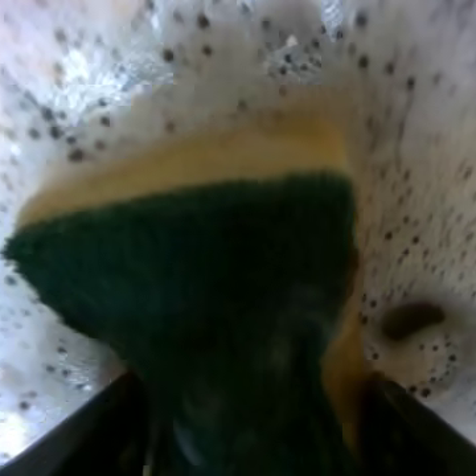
Q1. How far does the green-and-yellow sponge @ (218, 265) lie from the point of view of this shot, in centimeters? Round it.
A1. 6 cm, roughly.

Q2. Tell me the horizontal and vertical moves to align the end effector with the green-and-yellow sponge @ (218, 265). Give it in centimeters. Round it.
A2. Adjust 0 cm left and 4 cm up.

